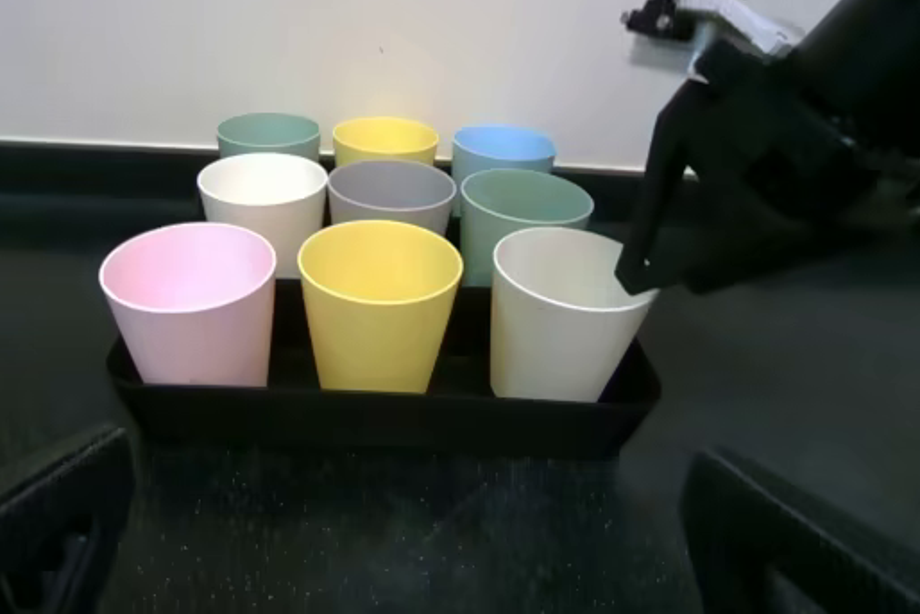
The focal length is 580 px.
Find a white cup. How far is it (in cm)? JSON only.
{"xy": [561, 319], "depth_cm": 26.6}
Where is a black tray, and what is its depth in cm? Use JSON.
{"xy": [373, 416], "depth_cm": 27.9}
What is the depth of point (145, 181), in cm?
51.5
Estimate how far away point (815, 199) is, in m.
0.18
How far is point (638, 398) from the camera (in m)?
0.30
